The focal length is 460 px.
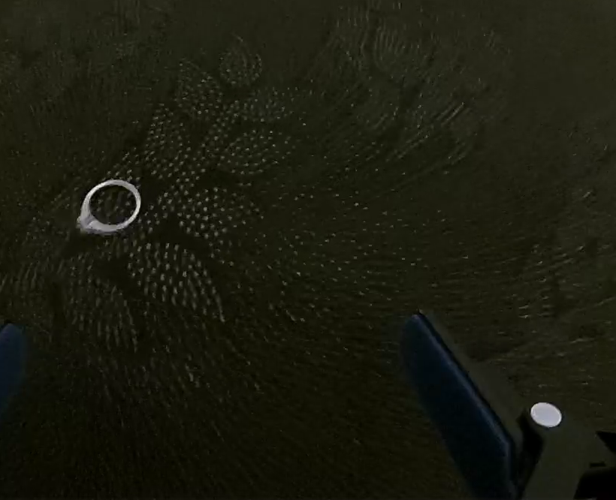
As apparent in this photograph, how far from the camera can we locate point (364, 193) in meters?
0.16

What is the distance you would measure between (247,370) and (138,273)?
4.6cm

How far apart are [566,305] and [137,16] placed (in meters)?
0.22

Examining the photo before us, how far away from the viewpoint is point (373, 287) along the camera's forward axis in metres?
0.15

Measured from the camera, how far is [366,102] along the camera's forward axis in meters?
0.17

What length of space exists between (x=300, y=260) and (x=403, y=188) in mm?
46

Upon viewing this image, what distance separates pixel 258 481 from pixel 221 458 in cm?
1.3

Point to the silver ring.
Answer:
[112, 207]

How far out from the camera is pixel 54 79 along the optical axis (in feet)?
0.54

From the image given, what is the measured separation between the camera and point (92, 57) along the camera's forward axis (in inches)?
6.71

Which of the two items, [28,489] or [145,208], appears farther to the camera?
[145,208]

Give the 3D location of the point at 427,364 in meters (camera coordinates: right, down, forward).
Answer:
(0.029, 0.028, 0.106)

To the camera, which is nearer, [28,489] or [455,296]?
[28,489]

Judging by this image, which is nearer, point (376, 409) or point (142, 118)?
point (376, 409)

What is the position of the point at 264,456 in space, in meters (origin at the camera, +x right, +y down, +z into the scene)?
(-0.010, 0.059, 0.122)

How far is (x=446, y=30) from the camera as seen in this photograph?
0.657 ft

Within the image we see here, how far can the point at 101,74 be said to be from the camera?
0.17 metres

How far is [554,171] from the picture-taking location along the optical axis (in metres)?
0.17
